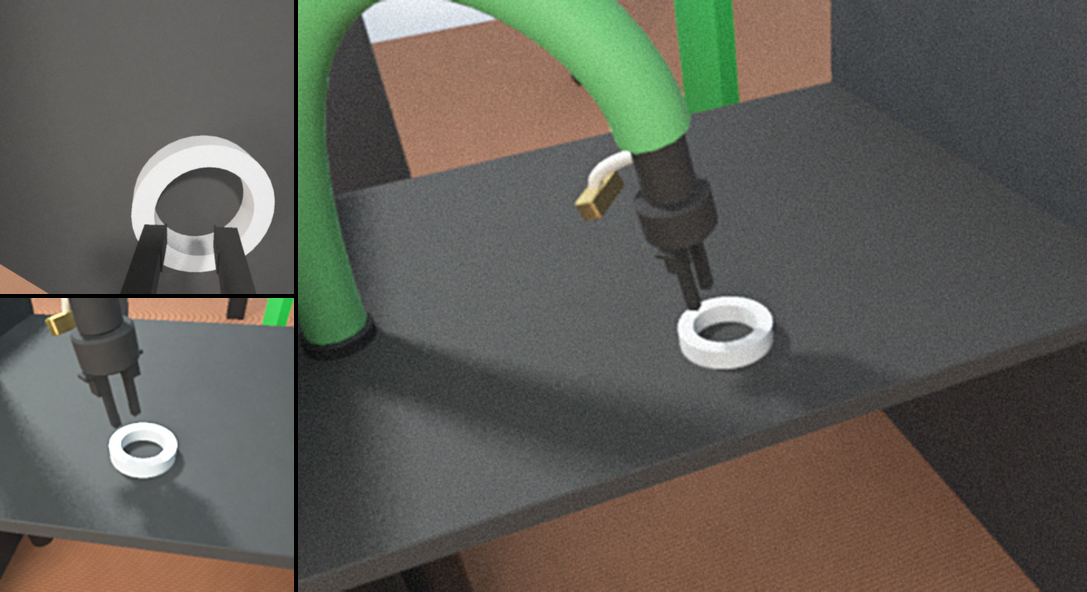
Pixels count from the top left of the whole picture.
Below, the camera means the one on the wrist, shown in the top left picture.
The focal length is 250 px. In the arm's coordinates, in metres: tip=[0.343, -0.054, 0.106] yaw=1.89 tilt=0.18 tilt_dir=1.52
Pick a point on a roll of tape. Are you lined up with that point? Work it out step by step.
Roll of tape: pixel (193, 157)
Going straight down, the gripper lands at: (177, 179)
Gap right in the picture: about 0.008 m
Gap up in the picture: about 0.028 m
Picture right, in the arm's axes = (cos(yaw), sin(yaw)) = (cos(1.89), sin(1.89)) = (-0.314, 0.949)
Picture up, in the arm's axes = (-sin(yaw), cos(yaw)) = (-0.949, -0.314)
Move = gap right * picture right + gap up * picture up = 0.008 * (-0.314, 0.949) + 0.028 * (-0.949, -0.314) = (-0.029, -0.001) m
New position = tip + move = (0.343, -0.054) + (-0.029, -0.001) = (0.314, -0.055) m
Length of the move = sqrt((-0.029)^2 + (-0.001)^2) = 0.029 m
Lined up (within 0.02 m)? 0.029 >= 0.02, so no
